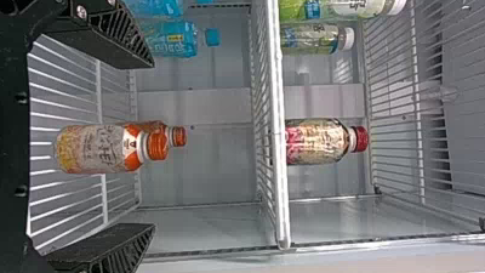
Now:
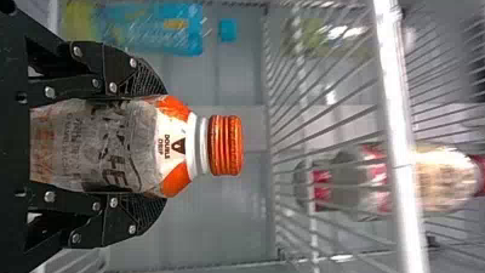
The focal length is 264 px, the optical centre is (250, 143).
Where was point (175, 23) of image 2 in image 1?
[174, 37]
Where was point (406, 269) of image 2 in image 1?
[277, 182]
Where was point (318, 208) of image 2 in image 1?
[271, 162]
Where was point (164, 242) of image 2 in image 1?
[178, 188]
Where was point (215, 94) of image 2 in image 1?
[212, 79]
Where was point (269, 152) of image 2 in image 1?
[253, 123]
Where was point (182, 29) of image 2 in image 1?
[179, 41]
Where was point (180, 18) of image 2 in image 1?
[177, 34]
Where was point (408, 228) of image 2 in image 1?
[279, 163]
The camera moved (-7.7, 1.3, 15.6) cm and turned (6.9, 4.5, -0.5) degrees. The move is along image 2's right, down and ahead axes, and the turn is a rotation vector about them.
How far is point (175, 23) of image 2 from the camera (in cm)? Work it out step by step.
Match in image 1: (174, 37)
Lens distortion: small
With the camera's turn undone = (174, 37) rotated by (-6.9, -4.5, 0.5) degrees = (155, 69)
Parallax in y = 69 - 23 = 46 px
Pixels from centre = 69 - 143 = -74 px
Depth = (focal length * move down - pixels from centre * move ahead) / parallax = (264 * 1.3 - (-74) * 15.6) / 46 = (343.2 - (-1154.4)) / 46 = 1497.6 / 46 = 32.6 cm
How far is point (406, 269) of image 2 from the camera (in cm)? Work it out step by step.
Match in image 1: (277, 182)
Lens distortion: small
With the camera's turn undone = (277, 182) rotated by (-6.9, -4.5, 0.5) degrees = (256, 215)
Parallax in x = 256 - 406 = -150 px
Pixels from centre = 256 - 250 = 6 px
Depth = (focal length * move right - pixels from centre * move ahead) / parallax = (264 * (-7.7) - 6 * 15.6) / (-150) = (-2032.8 - 93.6) / (-150) = -2126.4 / (-150) = 14.2 cm
